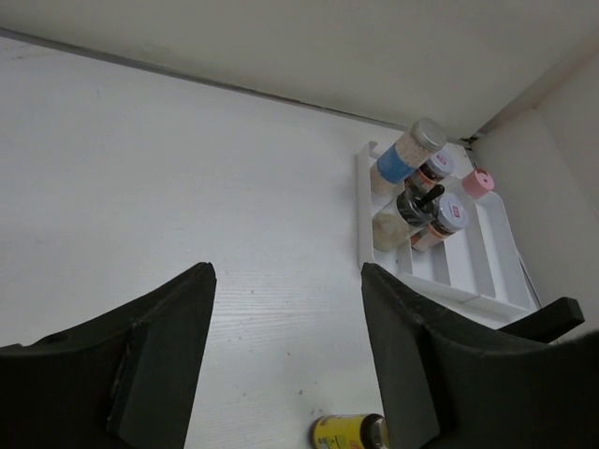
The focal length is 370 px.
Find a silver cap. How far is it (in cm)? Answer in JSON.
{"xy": [429, 135], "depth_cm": 56.0}
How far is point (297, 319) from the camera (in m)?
0.481
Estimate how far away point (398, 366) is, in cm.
9.5
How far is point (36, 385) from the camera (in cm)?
5.1
